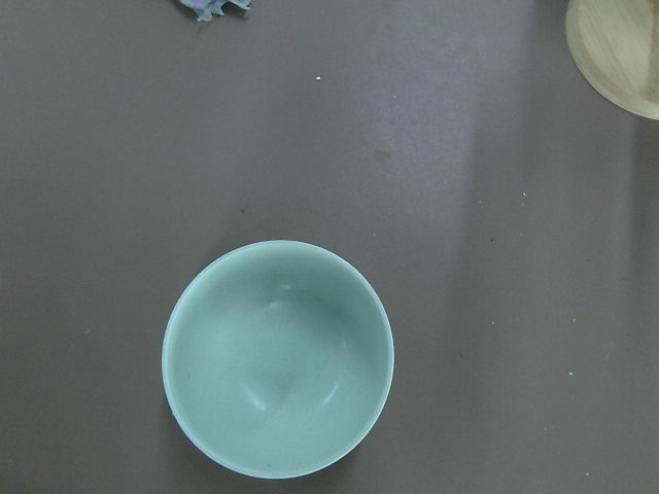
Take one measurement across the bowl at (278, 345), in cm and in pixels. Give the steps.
Real span ≈ 13.5 cm
Edges: (162, 359), (392, 359)
Span in pixels = 392 - 162 = 230 px
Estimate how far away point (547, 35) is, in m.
0.383
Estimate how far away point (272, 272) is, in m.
0.312
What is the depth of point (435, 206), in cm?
35.3
